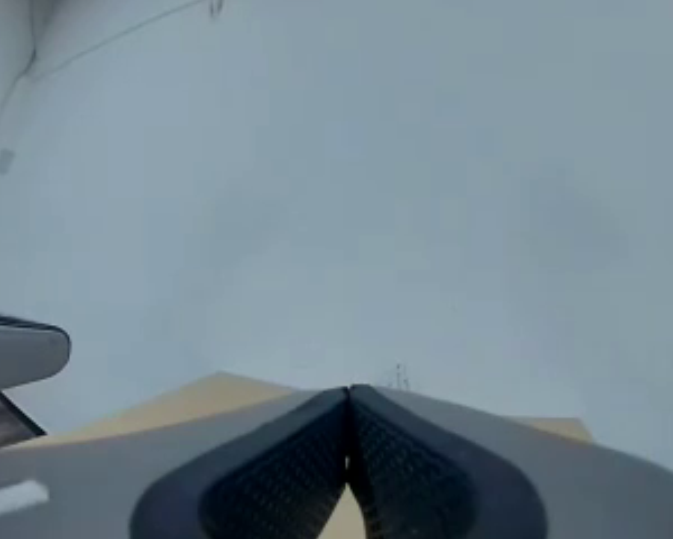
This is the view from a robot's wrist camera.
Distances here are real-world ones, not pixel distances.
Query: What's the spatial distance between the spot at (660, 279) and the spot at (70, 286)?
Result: It comes to 1928 millimetres.
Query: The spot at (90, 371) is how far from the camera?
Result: Estimated at 1152 millimetres.
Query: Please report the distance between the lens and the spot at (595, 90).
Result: About 640 millimetres.
